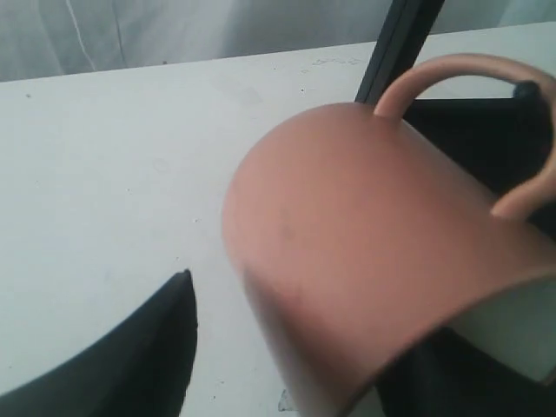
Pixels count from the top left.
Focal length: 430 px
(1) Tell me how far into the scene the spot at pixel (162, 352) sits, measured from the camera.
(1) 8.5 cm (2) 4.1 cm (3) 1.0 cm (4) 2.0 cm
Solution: 1
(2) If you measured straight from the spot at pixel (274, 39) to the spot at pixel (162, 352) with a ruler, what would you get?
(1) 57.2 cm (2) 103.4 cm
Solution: 1
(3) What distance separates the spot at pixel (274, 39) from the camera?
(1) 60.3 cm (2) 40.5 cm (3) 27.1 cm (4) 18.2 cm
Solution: 1
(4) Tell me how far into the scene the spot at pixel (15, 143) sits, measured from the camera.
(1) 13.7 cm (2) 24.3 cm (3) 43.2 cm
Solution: 3
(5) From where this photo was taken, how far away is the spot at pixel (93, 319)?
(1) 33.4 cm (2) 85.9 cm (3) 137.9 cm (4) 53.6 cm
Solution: 1
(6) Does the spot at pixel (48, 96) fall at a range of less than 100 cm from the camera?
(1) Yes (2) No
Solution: 1
